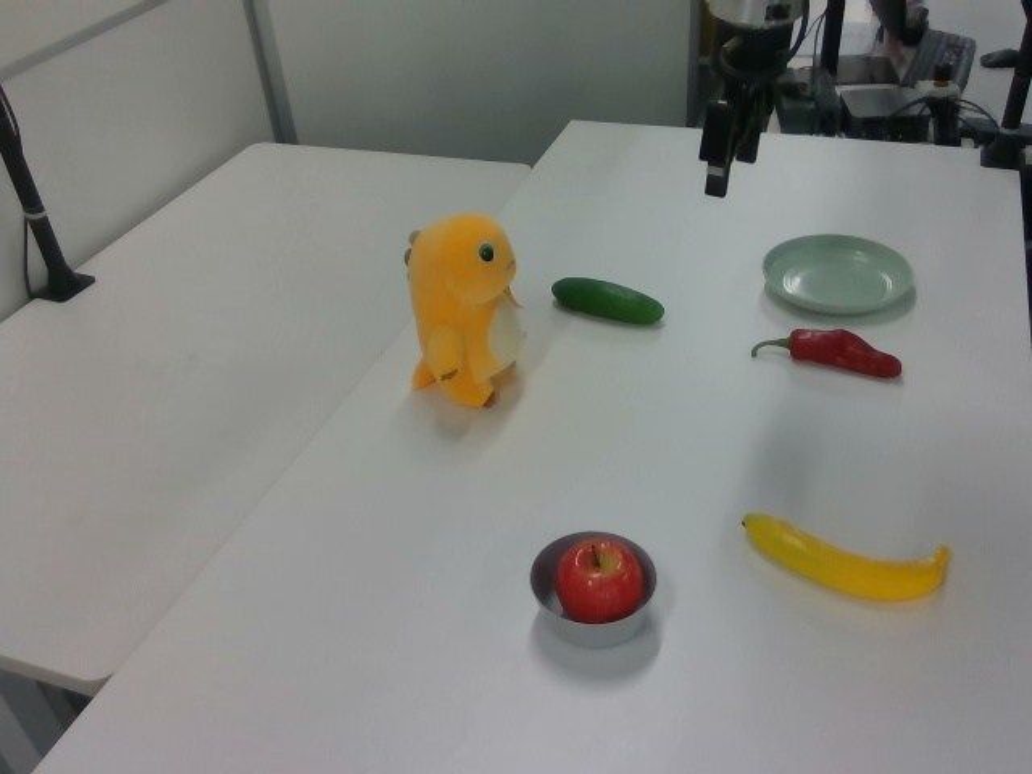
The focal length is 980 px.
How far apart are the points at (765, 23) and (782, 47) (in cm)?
3.9
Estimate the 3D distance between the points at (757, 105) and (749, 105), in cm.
0.8
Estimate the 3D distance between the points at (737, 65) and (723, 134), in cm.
6.5
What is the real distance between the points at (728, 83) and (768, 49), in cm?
4.8
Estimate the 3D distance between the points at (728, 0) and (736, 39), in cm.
3.8
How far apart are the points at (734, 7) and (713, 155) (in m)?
0.137
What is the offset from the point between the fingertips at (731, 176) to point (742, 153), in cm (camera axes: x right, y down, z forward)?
1.8, -3.0, 2.6
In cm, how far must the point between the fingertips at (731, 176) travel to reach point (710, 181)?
5.9
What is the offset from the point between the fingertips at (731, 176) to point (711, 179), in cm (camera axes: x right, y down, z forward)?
-3.1, 1.4, -5.0
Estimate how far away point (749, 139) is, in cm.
106.0
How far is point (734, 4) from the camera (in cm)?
90.4
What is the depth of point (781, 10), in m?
0.897
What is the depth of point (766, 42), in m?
0.921
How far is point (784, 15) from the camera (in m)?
0.893
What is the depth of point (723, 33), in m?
0.935
